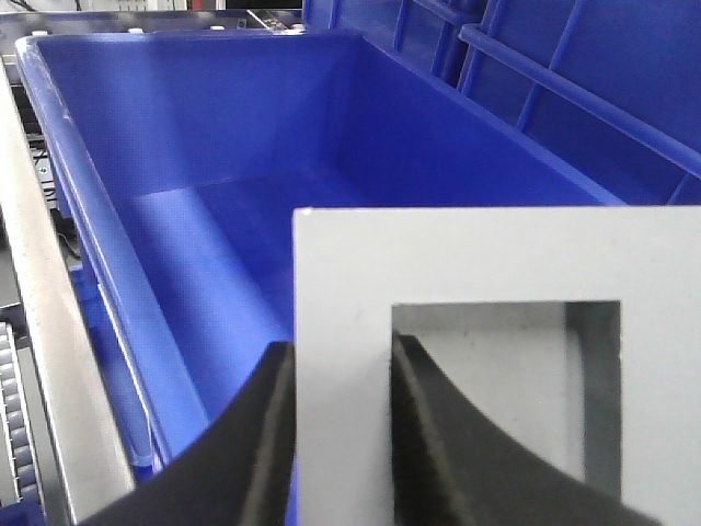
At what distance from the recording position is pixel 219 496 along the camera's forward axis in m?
0.063

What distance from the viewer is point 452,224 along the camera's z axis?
113mm

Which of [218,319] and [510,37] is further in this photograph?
[510,37]

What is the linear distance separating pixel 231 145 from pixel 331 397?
509mm

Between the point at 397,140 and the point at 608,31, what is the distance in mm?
229

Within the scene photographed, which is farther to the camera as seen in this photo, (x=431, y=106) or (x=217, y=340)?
(x=431, y=106)

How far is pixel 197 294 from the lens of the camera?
0.473 m

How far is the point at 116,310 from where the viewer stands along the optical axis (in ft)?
0.811

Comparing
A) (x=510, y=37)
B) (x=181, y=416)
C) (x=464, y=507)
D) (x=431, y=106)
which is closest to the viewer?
(x=464, y=507)

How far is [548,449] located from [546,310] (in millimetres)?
33

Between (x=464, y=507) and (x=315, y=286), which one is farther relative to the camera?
(x=315, y=286)

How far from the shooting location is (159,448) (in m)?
0.202

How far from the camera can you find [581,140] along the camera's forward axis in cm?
57.7

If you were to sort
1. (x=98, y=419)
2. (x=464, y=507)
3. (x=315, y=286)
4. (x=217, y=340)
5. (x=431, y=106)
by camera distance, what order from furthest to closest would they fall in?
(x=431, y=106), (x=217, y=340), (x=98, y=419), (x=315, y=286), (x=464, y=507)

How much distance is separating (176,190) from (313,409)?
0.508 metres

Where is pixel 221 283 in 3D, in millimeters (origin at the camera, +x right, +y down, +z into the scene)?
(-105, 41, 488)

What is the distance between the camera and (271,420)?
8.4cm

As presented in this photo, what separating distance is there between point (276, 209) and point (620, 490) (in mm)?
497

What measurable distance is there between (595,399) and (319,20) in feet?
3.252

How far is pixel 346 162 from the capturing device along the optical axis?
2.150 ft

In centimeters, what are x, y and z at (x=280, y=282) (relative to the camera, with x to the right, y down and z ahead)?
(-5.3, 4.1, 50.3)

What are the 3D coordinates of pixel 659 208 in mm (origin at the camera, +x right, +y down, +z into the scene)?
(69, -6, 116)

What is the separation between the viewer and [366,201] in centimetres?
62.8
